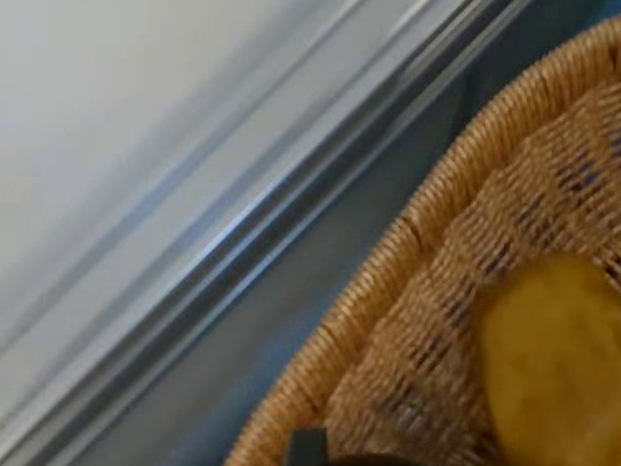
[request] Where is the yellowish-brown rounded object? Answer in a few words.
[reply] in the wicker basket
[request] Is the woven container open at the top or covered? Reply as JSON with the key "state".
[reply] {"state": "open"}
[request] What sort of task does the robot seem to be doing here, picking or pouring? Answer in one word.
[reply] Picking
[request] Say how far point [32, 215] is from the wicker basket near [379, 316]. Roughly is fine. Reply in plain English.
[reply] The distance from point [32, 215] to the wicker basket near [379, 316] is 23 centimetres.
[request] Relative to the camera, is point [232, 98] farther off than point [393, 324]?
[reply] yes
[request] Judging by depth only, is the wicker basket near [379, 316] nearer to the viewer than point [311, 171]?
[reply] yes
